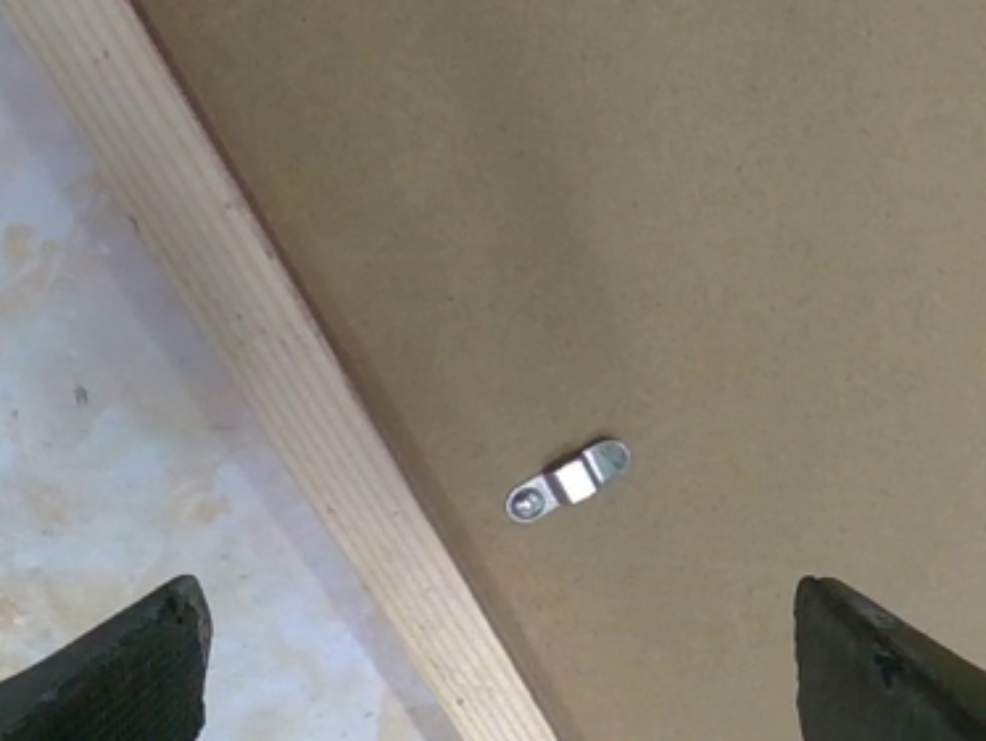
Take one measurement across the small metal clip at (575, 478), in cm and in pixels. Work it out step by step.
Actual size ~ 2.6 cm
Edge pixels: (509, 516), (628, 449)
Apparent size = sqrt((628 - 509)**2 + (516 - 449)**2) = 137 px
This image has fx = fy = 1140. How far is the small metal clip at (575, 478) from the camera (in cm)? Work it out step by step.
Distance from the camera = focal length * actual size / apparent size = 1140 * 2.6 / 137 = 21.6 cm
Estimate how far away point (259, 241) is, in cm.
17.5
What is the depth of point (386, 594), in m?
0.20
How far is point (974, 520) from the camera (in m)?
0.24
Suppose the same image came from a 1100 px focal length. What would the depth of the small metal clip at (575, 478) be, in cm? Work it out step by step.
Distance from the camera = focal length * actual size / apparent size = 1100 * 2.6 / 137 = 20.9 cm
